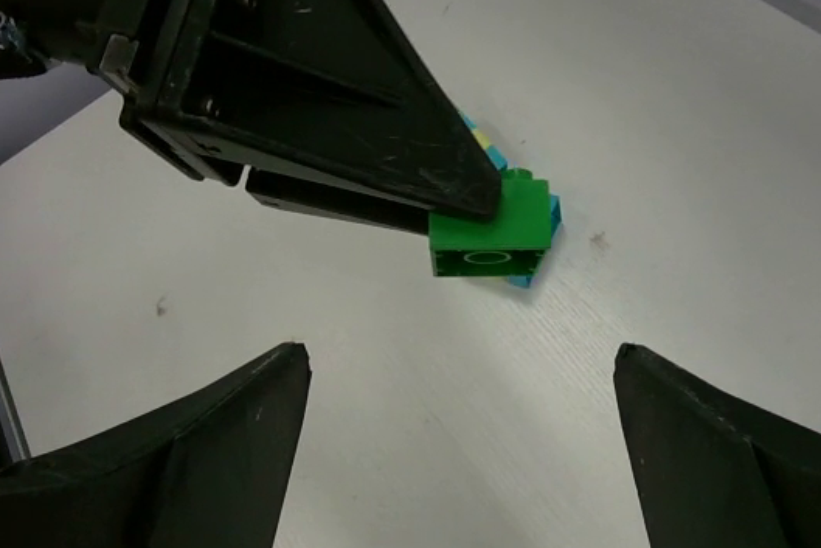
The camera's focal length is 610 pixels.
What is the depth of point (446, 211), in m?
0.157
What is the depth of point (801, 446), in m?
0.082
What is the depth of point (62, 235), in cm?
56.1
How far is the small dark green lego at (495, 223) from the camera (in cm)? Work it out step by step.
Actual span ≈ 3.1 cm
Edge pixels: (430, 227), (549, 221)
Span in pixels = √((549 − 430)² + (227 − 221)²) = 119 px
Distance from the camera = focal length × actual span / span in pixels = 610 × 3.1 / 119 = 15.9 cm
